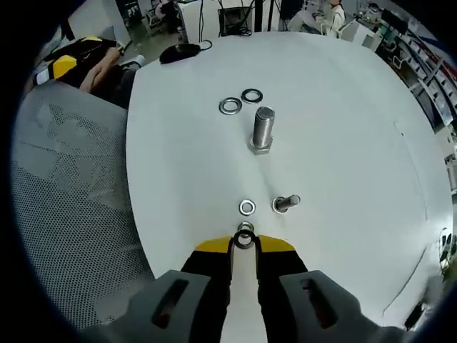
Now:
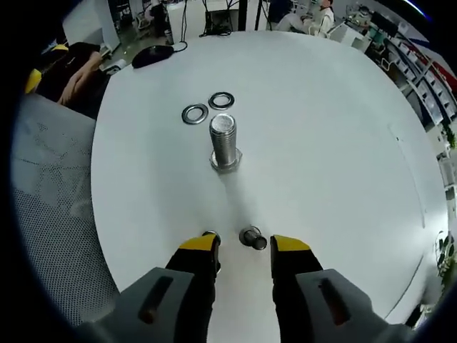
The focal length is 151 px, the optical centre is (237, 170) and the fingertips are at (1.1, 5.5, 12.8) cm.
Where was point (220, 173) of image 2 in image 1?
[256, 153]
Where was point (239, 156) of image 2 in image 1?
[270, 141]
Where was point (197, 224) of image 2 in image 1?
[235, 203]
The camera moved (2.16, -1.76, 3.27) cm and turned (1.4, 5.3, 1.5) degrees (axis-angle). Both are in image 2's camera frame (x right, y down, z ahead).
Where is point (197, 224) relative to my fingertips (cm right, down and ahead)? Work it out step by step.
Match in image 1: (235, 203)
Lens distortion: too large to triangulate
Depth by eye: about 13.3 cm
Right of the camera: about -3.8 cm
Down from the camera: about 5.0 cm
Offset = (right, down, depth) - fingertips = (-3.8, 5.0, 13.3) - (1.1, 5.5, 12.8) = (-4.9, -0.5, 0.5) cm
Would closing now pinch that exact spot? maybe
